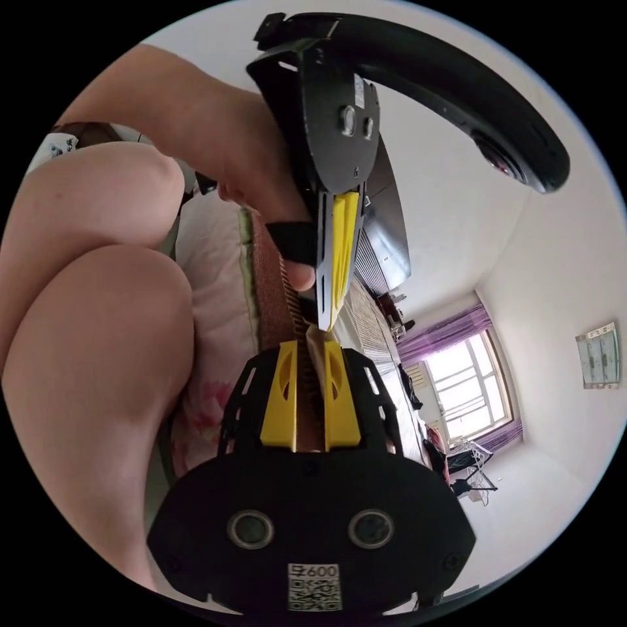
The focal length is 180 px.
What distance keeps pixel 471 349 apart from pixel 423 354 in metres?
1.823

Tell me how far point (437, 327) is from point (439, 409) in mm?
2940

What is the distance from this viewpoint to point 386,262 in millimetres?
3010

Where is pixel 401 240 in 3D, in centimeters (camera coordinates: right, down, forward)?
(152.4, -133.6, 264.7)

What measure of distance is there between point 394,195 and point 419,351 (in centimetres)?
582.0

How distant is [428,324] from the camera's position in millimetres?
6061

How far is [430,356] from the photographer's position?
19.062 ft

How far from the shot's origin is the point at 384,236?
7.981 ft

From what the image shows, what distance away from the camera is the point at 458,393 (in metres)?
4.822

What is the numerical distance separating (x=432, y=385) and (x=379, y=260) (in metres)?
5.192

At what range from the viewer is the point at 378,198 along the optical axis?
1.836m

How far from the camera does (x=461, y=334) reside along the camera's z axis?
514.4cm

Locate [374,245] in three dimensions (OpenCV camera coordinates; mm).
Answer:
(976, -1128, 2535)

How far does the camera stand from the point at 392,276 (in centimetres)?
348.9

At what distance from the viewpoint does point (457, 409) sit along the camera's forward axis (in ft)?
15.200

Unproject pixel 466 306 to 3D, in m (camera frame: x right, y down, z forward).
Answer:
(5.591, -0.518, 5.141)
